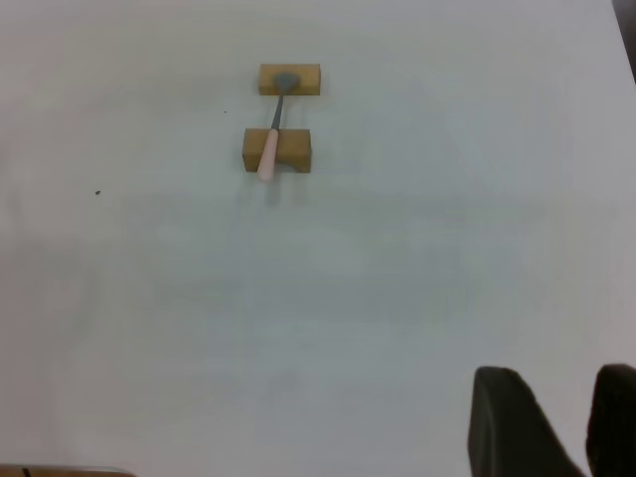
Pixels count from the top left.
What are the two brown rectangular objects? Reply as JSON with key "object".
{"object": "blocks"}
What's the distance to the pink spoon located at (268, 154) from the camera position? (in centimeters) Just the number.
55
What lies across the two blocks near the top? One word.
Spoon
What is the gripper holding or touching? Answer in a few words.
Nothing that can be seen
